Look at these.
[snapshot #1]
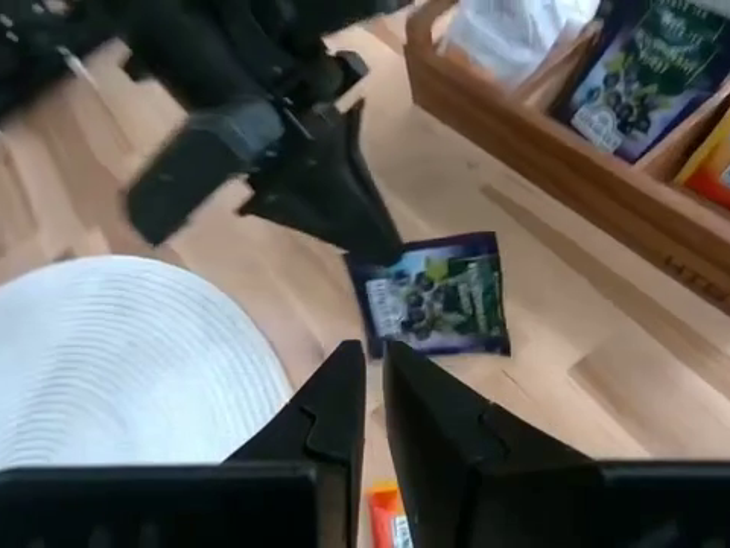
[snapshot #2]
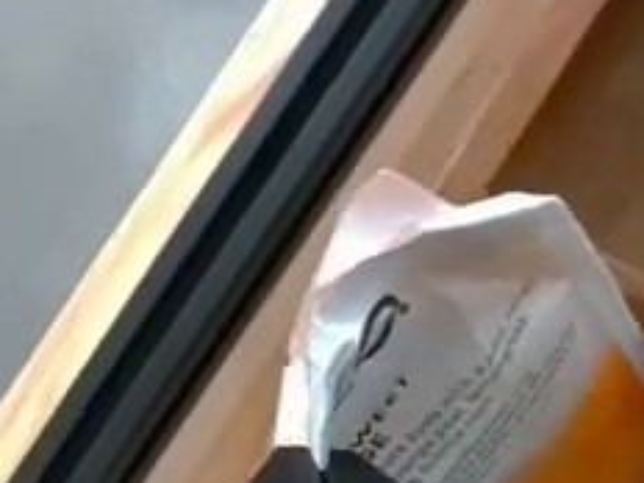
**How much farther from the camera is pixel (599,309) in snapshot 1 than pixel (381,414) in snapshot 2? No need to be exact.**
0.14 metres

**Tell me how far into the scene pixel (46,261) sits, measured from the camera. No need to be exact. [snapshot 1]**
Around 0.36 metres

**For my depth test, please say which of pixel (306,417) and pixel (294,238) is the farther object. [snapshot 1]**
Pixel (294,238)

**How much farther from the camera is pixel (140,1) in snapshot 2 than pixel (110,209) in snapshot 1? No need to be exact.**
0.89 metres

